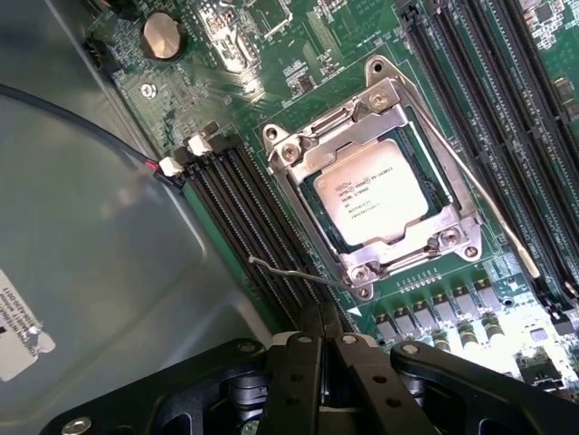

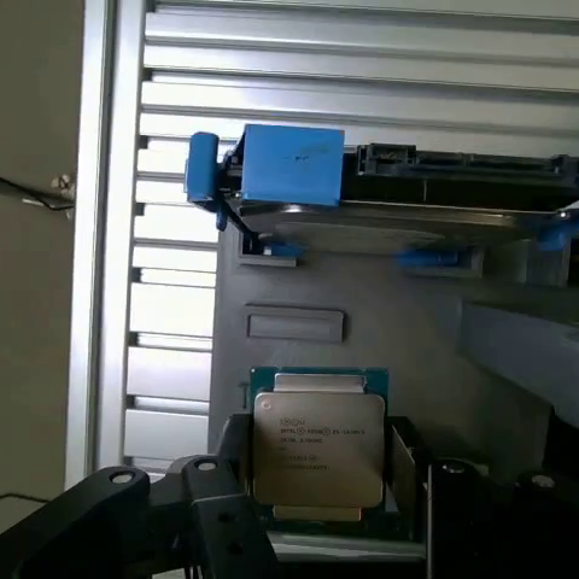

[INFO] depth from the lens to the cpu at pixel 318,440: 5.4 inches
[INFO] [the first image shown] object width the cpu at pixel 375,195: 1.7 inches
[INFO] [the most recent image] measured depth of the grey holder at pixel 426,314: 10.7 inches
